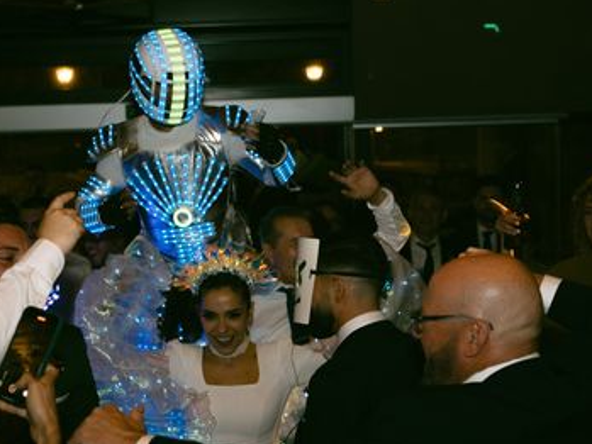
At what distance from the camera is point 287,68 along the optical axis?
8609 mm

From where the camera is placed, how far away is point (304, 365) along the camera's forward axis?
3.59 meters

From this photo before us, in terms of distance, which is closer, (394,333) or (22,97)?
(394,333)

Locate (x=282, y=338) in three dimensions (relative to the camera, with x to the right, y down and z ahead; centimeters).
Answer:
(-5, 39, 379)

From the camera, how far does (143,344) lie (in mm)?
3661

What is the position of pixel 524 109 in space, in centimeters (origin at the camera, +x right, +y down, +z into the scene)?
(169, -83, 852)

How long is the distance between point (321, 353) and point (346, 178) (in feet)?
2.53

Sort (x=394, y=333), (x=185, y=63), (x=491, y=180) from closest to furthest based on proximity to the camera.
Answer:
1. (x=394, y=333)
2. (x=185, y=63)
3. (x=491, y=180)

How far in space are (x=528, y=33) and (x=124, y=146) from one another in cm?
517

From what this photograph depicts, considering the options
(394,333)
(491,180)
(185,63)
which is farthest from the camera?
(491,180)

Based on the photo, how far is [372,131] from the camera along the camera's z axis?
860 cm

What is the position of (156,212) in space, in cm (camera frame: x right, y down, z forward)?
(-48, -3, 389)

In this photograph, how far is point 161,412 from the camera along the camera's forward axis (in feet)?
11.3

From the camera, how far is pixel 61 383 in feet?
9.10

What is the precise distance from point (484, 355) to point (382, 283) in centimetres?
91

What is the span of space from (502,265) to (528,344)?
0.52ft

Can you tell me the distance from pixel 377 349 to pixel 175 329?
118 cm

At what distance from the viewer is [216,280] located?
3697 mm

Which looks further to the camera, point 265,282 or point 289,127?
point 289,127

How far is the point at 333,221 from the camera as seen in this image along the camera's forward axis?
6.35 metres

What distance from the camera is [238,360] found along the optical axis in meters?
3.59

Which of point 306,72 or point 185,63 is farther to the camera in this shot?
point 306,72

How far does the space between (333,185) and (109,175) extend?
3248mm
